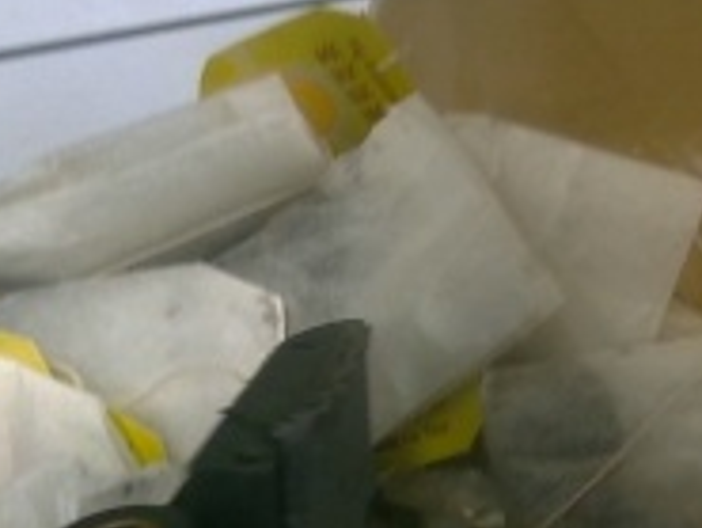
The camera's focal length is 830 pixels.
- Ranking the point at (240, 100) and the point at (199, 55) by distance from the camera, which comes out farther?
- the point at (199, 55)
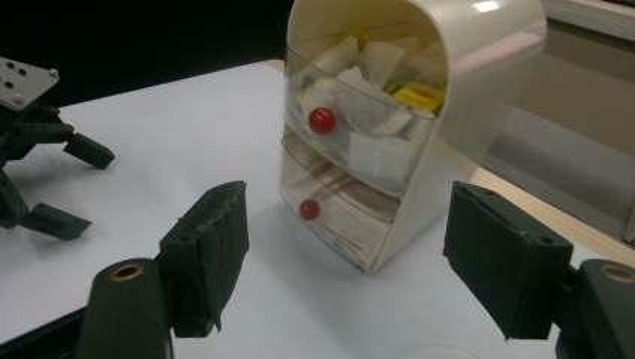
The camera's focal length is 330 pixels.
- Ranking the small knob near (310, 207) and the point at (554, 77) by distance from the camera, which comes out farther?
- the point at (554, 77)
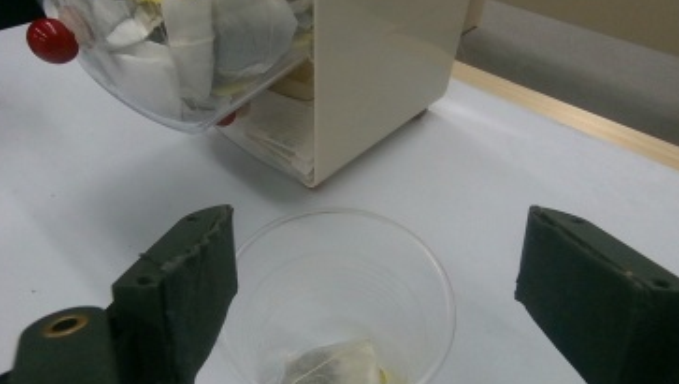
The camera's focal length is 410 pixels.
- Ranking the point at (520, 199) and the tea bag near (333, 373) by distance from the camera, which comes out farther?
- the point at (520, 199)
